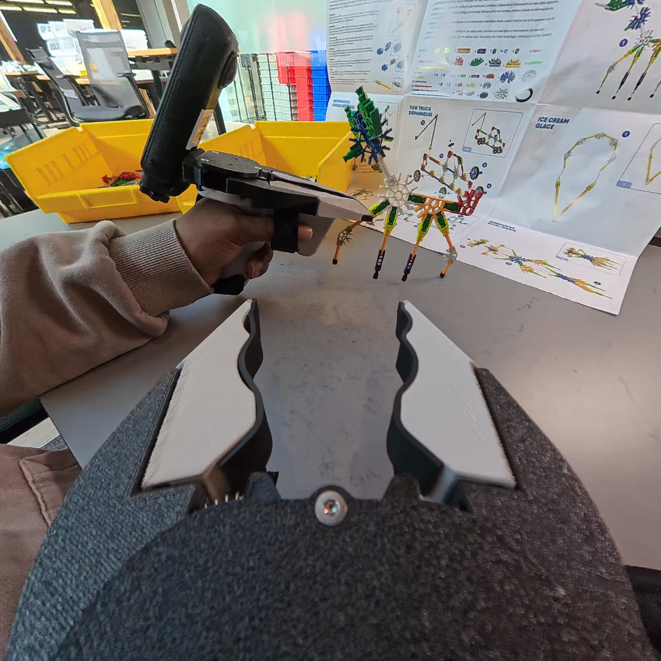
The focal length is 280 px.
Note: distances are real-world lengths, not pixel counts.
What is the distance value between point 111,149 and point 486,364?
845 millimetres

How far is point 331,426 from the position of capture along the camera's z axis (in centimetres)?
20.2

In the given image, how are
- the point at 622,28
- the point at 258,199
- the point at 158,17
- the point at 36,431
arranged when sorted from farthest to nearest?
the point at 158,17 > the point at 36,431 > the point at 622,28 > the point at 258,199

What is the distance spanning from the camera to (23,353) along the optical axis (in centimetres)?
21.1

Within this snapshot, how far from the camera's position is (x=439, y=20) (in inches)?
15.19

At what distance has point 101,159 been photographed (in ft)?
2.014

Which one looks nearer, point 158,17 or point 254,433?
point 254,433

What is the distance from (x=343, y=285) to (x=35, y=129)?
2.719 meters

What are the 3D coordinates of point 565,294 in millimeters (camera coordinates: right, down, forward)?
(255, -39, 301)

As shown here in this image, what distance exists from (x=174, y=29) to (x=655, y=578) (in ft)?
24.801

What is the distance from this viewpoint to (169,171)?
213 mm

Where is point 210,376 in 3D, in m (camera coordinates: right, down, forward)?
(-0.038, 0.014, 0.087)

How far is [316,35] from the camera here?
3603 millimetres

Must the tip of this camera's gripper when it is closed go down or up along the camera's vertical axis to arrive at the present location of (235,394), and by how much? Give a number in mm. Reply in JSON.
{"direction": "down", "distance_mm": 33}

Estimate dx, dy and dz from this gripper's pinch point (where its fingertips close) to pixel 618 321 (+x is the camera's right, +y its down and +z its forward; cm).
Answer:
(28.0, 0.6, 11.7)

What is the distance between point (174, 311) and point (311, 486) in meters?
0.235

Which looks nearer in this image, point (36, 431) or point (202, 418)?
point (202, 418)

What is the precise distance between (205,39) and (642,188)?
0.477m

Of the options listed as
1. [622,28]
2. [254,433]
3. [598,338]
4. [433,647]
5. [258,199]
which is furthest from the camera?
[622,28]

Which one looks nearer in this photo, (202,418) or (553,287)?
(202,418)

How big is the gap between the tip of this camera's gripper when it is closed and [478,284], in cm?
24.1

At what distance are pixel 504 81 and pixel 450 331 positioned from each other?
0.366 meters

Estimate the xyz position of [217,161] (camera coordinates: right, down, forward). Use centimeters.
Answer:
(-8.8, -13.0, 21.4)

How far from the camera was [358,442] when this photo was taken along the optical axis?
0.193 meters

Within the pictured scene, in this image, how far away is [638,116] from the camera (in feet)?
1.053

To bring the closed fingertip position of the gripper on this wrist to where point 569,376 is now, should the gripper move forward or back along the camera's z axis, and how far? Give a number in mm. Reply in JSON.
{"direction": "forward", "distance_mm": 74}

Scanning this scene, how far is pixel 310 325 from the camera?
28.0 cm
